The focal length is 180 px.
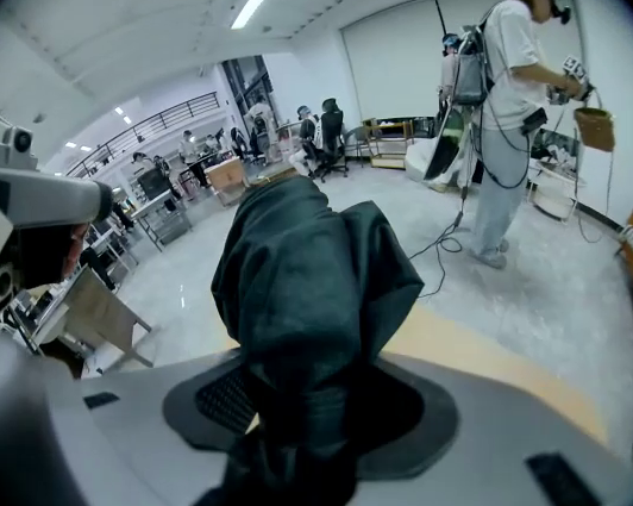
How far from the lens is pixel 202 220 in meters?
2.826

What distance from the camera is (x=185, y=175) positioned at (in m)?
4.368

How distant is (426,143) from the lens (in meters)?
2.052

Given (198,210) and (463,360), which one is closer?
(463,360)

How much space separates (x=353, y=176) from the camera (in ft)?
8.453

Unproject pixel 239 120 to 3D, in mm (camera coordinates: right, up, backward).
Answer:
(-2823, 4972, -5583)

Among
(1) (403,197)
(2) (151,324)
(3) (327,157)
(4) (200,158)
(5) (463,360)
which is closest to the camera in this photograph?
(5) (463,360)

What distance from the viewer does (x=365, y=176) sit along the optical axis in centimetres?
246.8

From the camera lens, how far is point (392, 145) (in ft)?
8.190

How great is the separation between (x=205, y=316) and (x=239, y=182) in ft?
8.349

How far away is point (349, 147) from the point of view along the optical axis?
3.168 metres

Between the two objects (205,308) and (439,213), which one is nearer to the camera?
(205,308)

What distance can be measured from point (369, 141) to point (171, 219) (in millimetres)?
3539

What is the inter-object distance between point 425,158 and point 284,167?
2.504m

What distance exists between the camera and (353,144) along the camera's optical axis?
3.088 meters

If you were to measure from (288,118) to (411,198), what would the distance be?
3.913 metres

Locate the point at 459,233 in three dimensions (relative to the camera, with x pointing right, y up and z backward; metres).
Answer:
(1.069, 0.152, -1.138)

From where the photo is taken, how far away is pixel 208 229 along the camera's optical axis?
241.0 centimetres

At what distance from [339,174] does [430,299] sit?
8.251 ft

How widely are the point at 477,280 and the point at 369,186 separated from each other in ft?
5.557

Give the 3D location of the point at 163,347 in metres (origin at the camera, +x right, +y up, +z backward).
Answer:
(-1.117, -0.676, -0.966)

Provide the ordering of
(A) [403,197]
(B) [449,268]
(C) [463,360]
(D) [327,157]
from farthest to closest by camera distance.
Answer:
(D) [327,157]
(A) [403,197]
(B) [449,268]
(C) [463,360]

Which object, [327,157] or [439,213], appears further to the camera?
[327,157]
